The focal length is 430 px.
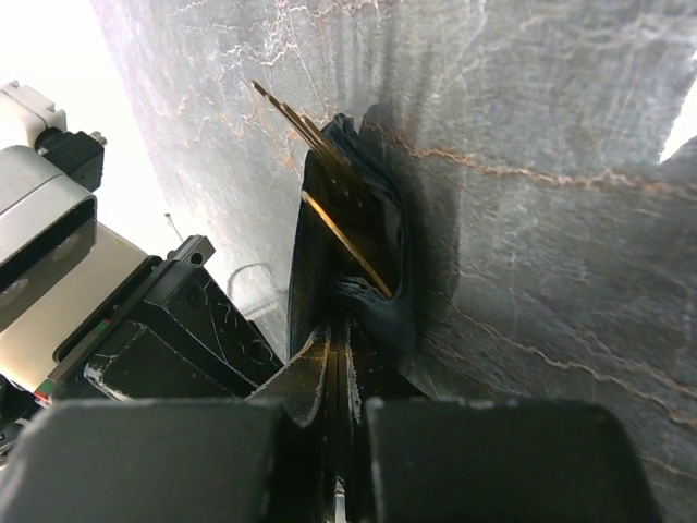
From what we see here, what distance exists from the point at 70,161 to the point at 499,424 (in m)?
0.130

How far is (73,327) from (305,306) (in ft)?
0.258

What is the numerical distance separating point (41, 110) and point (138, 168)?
59.7 centimetres

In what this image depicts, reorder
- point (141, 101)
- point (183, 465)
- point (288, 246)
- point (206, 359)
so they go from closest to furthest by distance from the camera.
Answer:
point (183, 465), point (206, 359), point (288, 246), point (141, 101)

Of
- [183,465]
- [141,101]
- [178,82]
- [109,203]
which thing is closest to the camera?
[183,465]

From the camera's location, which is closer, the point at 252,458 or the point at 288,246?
the point at 252,458

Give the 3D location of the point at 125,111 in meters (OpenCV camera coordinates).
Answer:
(-0.308, -0.210, 0.588)

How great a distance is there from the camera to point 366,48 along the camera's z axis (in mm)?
90

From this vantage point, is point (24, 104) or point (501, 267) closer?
point (501, 267)

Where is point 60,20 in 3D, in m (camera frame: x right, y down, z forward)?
(-0.351, -0.297, 0.517)

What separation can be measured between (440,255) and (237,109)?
122mm

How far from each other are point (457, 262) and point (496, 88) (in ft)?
0.123

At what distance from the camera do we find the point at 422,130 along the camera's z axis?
8.6 centimetres

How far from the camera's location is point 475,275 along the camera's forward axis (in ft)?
0.294

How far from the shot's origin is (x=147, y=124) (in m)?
0.449

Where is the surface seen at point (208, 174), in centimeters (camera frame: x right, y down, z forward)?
(-9.1, -5.8, 28.2)

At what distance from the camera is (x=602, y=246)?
0.062m

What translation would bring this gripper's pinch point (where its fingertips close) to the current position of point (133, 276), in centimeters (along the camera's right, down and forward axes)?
(-7.6, -1.6, 0.6)

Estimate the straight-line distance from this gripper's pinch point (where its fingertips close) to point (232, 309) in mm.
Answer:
43

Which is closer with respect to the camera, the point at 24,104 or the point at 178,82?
the point at 24,104

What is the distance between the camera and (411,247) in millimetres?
105

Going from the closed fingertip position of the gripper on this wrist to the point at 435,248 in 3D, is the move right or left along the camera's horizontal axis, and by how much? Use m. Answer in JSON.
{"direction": "right", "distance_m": 0.022}

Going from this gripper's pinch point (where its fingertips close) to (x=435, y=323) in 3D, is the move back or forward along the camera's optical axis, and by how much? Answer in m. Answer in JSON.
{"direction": "back", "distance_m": 0.038}

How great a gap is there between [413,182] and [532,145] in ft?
0.107

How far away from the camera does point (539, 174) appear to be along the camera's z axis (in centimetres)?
6.6

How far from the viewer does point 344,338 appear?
0.383ft

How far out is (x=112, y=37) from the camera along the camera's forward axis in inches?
16.06
